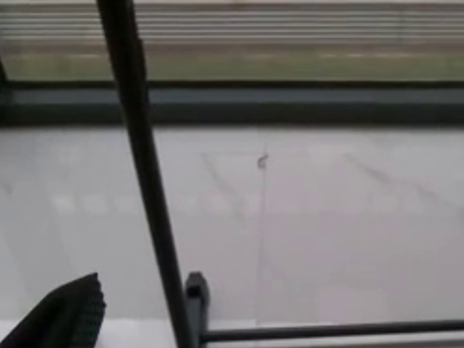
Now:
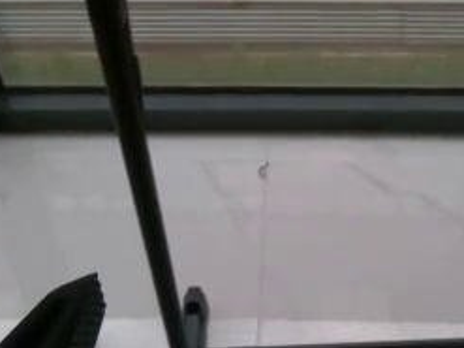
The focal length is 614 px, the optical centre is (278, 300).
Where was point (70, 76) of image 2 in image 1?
[73, 72]
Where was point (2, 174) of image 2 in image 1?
[7, 166]
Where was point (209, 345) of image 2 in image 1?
[210, 327]
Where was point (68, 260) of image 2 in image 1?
[70, 257]
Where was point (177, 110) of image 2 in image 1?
[179, 102]
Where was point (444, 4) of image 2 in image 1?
[438, 0]
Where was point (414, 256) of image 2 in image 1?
[410, 244]
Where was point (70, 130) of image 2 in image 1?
[73, 125]
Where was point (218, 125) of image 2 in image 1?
[218, 119]
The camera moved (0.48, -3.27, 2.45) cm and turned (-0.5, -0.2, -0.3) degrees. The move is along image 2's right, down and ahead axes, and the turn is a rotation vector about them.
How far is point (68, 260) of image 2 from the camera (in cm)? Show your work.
Same point in image 1: (70, 257)
Lens distortion: small
Without the rotation = (70, 257) rotated by (0.5, 0.2, 0.3) degrees = (72, 251)
Parallax in y = 251 - 260 = -9 px, too small to triangulate
Depth by eye ~ 107.5 cm
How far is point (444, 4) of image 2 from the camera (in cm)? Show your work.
Same point in image 1: (438, 0)
Lens distortion: small
Without the rotation = (438, 0) rotated by (0.5, 0.2, 0.3) degrees = (443, -6)
Parallax in y = -6 - 4 = -10 px
Pixels from centre = -6 - 300 = -306 px
Depth = (focal length * move down - pixels from centre * move ahead) / parallax = (614 * (-3.27) - (-306) * 2.45) / (-10) = (-2007.78 - (-749.7)) / (-10) = -1258.08 / (-10) = 125.8 cm
